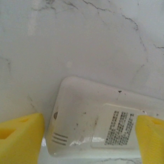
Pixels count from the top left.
The z-distance from the camera to the white remote at (82,114) is 3 inches.
